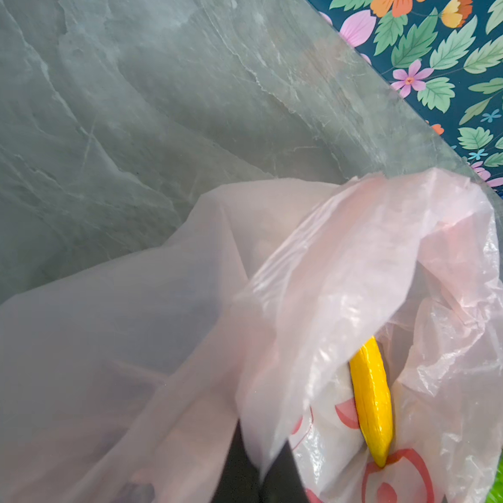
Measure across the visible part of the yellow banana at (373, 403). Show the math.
Actual span ≈ 3.0 cm
Edge pixels: (356, 406), (391, 400)
Span in the image = √((391 - 356)² + (406 - 400)²) = 36 px
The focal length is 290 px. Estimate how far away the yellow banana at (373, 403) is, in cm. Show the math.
Distance = focal length · actual span / span in the image = 290 · 3.0 / 36 = 24.2 cm
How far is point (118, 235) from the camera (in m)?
0.175
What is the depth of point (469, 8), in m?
0.358
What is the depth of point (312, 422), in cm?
23.3
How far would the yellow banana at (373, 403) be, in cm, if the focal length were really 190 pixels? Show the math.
Distance = focal length · actual span / span in the image = 190 · 3.0 / 36 = 15.8 cm
